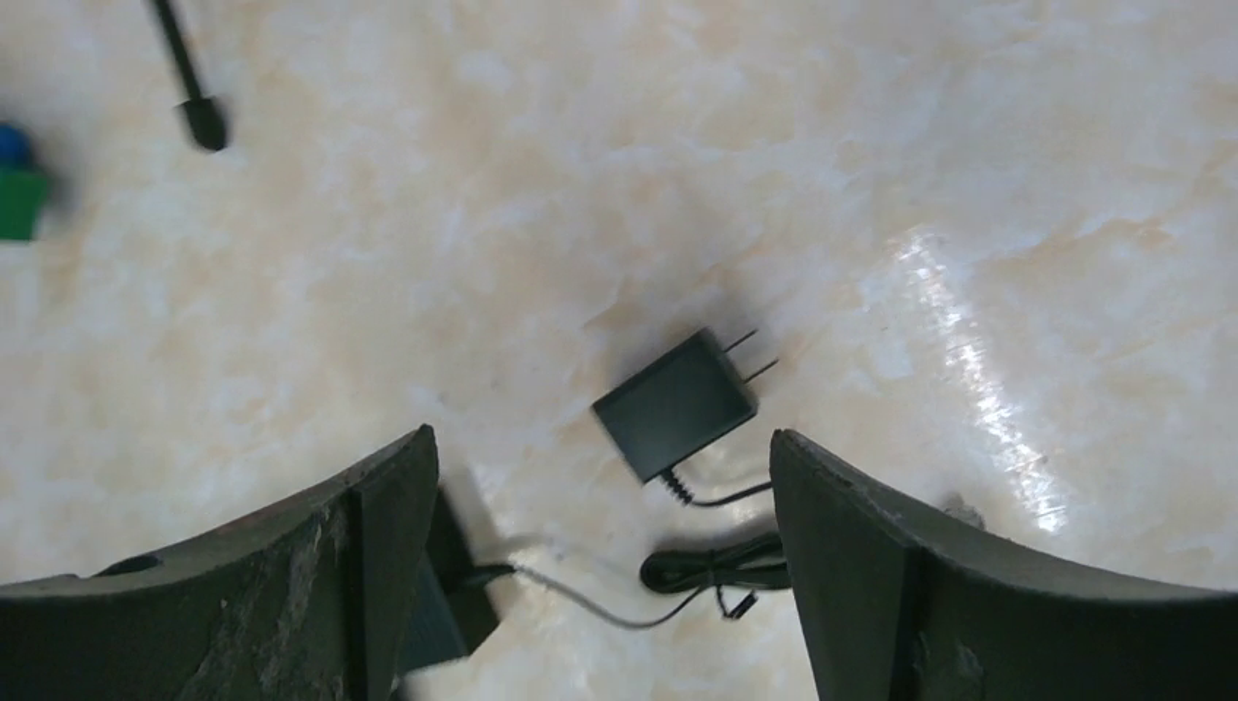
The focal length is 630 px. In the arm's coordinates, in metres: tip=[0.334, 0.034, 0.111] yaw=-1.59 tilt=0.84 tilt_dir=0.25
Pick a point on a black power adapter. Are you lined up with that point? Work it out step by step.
Black power adapter: pixel (685, 400)
Where the gripper would land if lowered vertically: (665, 400)
Gap right in the picture ≈ 0.007 m
Gap up in the picture ≈ 0.001 m
Picture right, in the arm's axes = (cos(yaw), sin(yaw)) = (cos(-1.59), sin(-1.59)) = (-0.019, -1.000)
Picture up, in the arm's axes = (-sin(yaw), cos(yaw)) = (1.000, -0.019)
Move = gap right × picture right + gap up × picture up = 0.007 × (-0.019, -1.000) + 0.001 × (1.000, -0.019) = (0.001, -0.007) m
New position = tip + move = (0.334, 0.034) + (0.001, -0.007) = (0.335, 0.027) m
Distance to move = √(0.001² + (-0.007)²) = 0.007 m
Lined up (within 0.02 m)? 0.007 < 0.02, so yes
